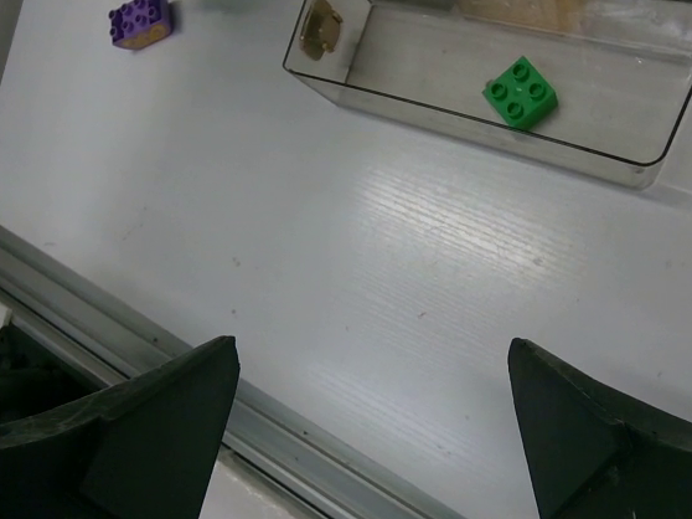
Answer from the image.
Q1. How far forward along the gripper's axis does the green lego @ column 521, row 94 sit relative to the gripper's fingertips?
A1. 193 millimetres.

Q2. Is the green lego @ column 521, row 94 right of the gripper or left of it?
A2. Right.

